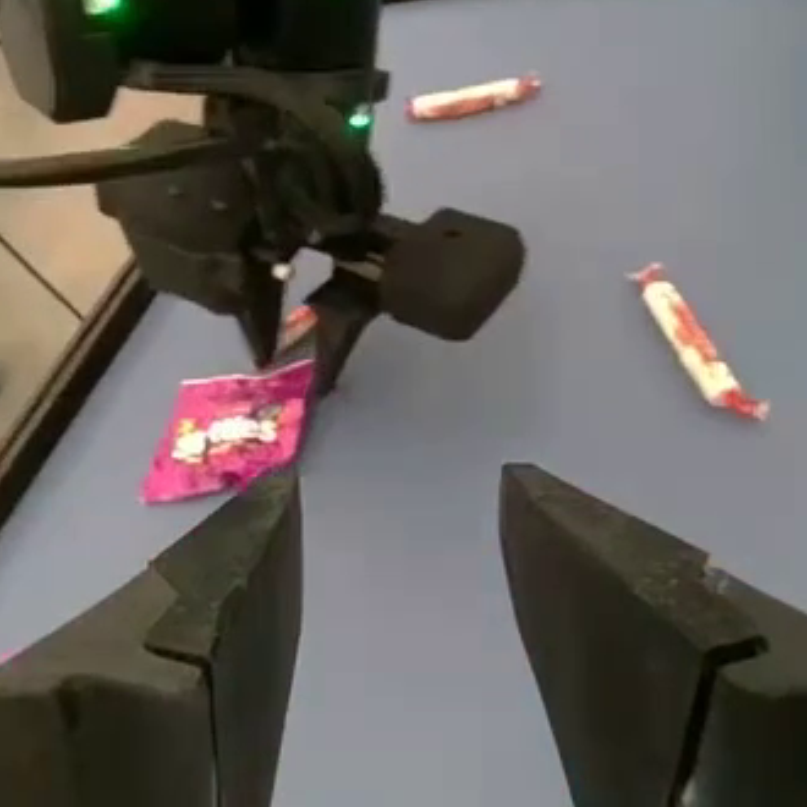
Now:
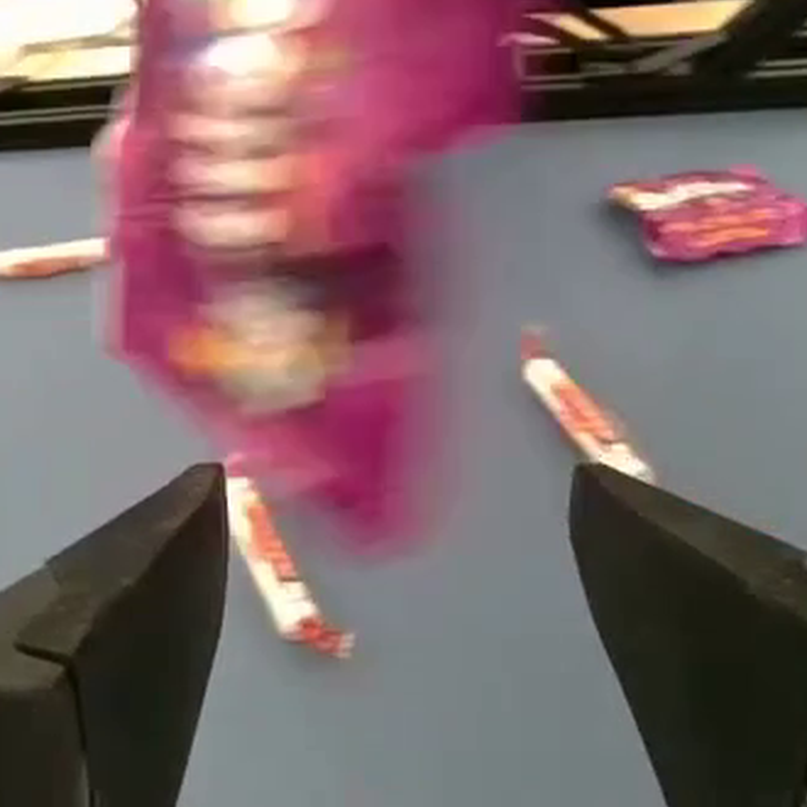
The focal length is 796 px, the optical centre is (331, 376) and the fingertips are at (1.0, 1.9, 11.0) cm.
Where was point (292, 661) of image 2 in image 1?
[717, 424]
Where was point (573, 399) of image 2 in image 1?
out of view
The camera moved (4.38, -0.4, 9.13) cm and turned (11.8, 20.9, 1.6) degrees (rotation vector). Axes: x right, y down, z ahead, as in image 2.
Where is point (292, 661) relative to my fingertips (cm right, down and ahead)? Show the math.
Same point in image 1: (717, 424)
Lens distortion: small
With the camera's turn undone = (717, 424) rotated by (-11.8, -20.9, -1.6) degrees = (409, 575)
Shift in x = 409 − 292 = 117 px
Pixels from centre = 409 − 331 = 78 px
Depth = (focal length × move right − pixels from centre × move ahead) / shift = (796 × 4.38 − 78 × 9.13) / 117 = (3486.48 − 712.14) / 117 = 2774.34 / 117 = 23.7 cm
Right of the camera = (x − centre x) × depth / focal length = (292 − 331) × 23.7 / 796 = -1.2 cm
Down from the camera = (y − centre y) × depth / focal length = (661 − 376) × 23.7 / 796 = 8.5 cm
From the fingertips = (right, down, depth) − fingertips = (-1.2, 8.5, 23.7) − (1.0, 1.9, 11.0) = (-2.2, 6.6, 12.7) cm
Between the fingers? no
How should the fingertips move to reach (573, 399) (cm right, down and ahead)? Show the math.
Same point in image 1: out of view, so can't triangulate
Depth ≈ 28.4 cm
Right of the camera = (x − centre x) × depth / focal length = (573 − 331) × 28.4 / 796 = 8.6 cm
Down from the camera = (y − centre y) × depth / focal length = (399 − 376) × 28.4 / 796 = 0.8 cm
From the fingertips = (right, down, depth) − fingertips = (8.6, 0.8, 28.4) − (1.0, 1.9, 11.0) = (7.6, -1.1, 17.4) cm
Between the fingers? no
